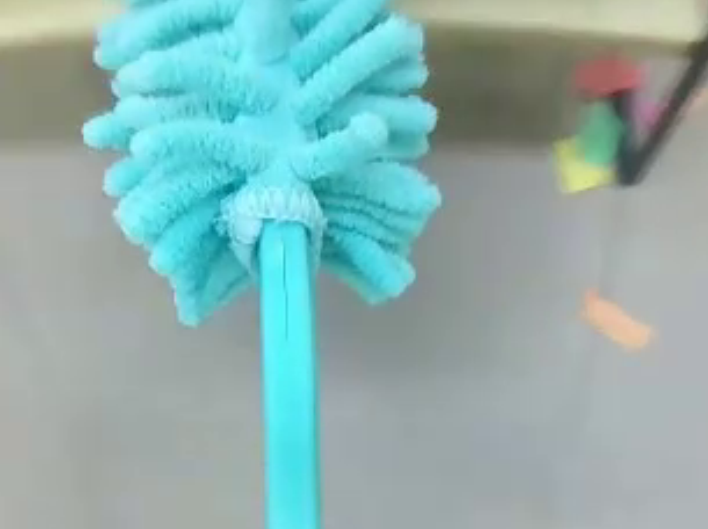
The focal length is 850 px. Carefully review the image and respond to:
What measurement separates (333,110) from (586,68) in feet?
1.103

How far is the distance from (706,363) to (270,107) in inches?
13.08

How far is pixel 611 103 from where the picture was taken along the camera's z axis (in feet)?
1.464

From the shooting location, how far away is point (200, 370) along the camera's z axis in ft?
1.489

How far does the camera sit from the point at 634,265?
0.426 metres

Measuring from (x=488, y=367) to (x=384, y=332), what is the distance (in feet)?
0.188

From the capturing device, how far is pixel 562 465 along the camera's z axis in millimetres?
411

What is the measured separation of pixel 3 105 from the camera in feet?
1.685

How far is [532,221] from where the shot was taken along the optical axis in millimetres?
440

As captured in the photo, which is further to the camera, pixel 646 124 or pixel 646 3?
pixel 646 124

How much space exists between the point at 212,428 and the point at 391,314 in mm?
114

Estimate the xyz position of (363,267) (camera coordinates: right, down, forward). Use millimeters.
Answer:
(2, 1, 166)

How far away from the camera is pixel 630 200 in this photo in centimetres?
43.4

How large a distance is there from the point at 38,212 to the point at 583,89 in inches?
12.85

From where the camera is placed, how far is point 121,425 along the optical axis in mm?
455

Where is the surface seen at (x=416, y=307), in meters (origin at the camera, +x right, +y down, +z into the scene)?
(0.033, 0.022, 0.441)

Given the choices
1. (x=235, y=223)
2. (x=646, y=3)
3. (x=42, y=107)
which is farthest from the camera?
(x=42, y=107)

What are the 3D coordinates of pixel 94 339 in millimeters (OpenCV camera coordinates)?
(-148, 42, 468)

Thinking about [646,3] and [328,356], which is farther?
[328,356]

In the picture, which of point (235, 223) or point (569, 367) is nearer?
point (235, 223)

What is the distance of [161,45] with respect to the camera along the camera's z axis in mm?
161

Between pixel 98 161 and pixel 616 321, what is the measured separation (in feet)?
1.011

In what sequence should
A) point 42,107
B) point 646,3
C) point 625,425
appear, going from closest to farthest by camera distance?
point 646,3 → point 625,425 → point 42,107
